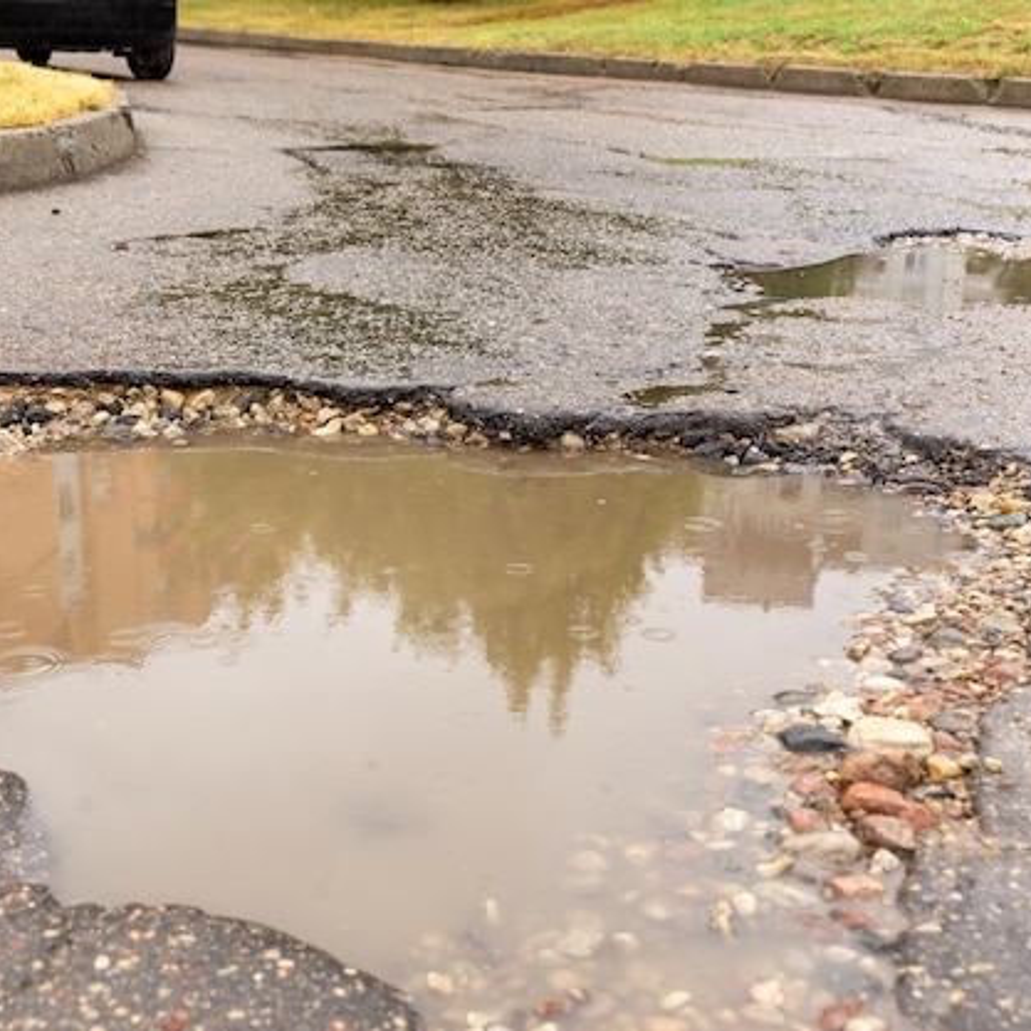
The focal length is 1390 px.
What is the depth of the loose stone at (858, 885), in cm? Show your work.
Edge pixels: (826, 886), (883, 886)
Physical size ≈ 9.0 cm
Apparent size = 883 - 826 = 57 px
Distance = focal length · physical size / apparent size = 1390 · 9.0 / 57 = 219.5 cm
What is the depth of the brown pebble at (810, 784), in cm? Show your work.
Edge pixels: (790, 789), (832, 784)
Physical size ≈ 7.5 cm
Apparent size = √((832 - 790)² + (789 - 784)²) = 42 px
Distance = focal length · physical size / apparent size = 1390 · 7.5 / 42 = 248.2 cm
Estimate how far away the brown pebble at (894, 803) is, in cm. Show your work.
Edge pixels: (841, 794), (936, 818)
Physical size ≈ 16.6 cm
Apparent size = √((936 - 841)² + (818 - 794)²) = 98 px
Distance = focal length · physical size / apparent size = 1390 · 16.6 / 98 = 235.4 cm
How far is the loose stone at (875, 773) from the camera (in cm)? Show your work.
Edge pixels: (841, 762), (922, 775)
Physical size ≈ 14.4 cm
Apparent size = √((922 - 841)² + (775 - 762)²) = 82 px
Distance = focal length · physical size / apparent size = 1390 · 14.4 / 82 = 244.1 cm
